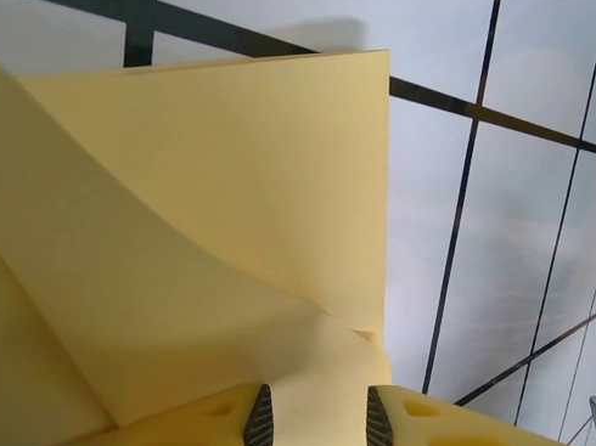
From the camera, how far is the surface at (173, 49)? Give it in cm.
6.9 cm
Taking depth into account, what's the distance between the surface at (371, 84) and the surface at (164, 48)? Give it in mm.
46 mm
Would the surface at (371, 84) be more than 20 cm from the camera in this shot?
no
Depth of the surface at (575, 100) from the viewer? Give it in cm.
18.9 cm
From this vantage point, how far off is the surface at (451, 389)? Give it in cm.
16.3 cm
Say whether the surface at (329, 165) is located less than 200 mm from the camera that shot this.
yes
